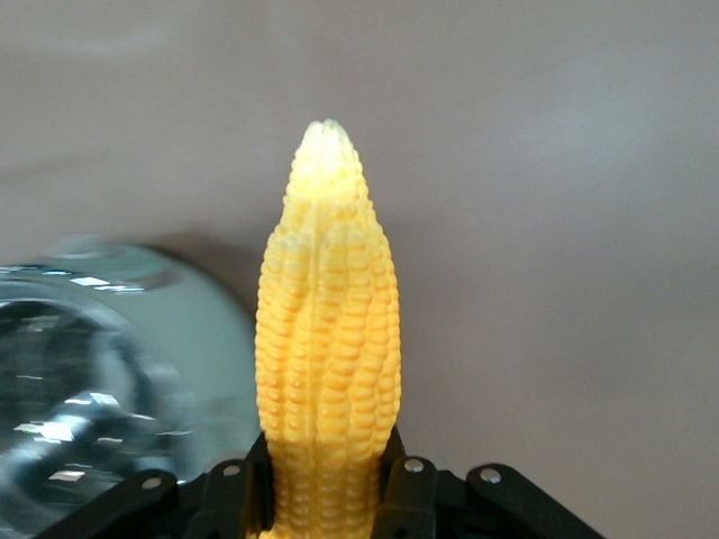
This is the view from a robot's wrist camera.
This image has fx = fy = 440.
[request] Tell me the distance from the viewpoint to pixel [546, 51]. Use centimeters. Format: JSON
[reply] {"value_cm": 31.6}
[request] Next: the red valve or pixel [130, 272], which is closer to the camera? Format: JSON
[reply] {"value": null}
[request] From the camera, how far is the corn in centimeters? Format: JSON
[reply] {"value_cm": 11.4}
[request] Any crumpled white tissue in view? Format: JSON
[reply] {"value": false}
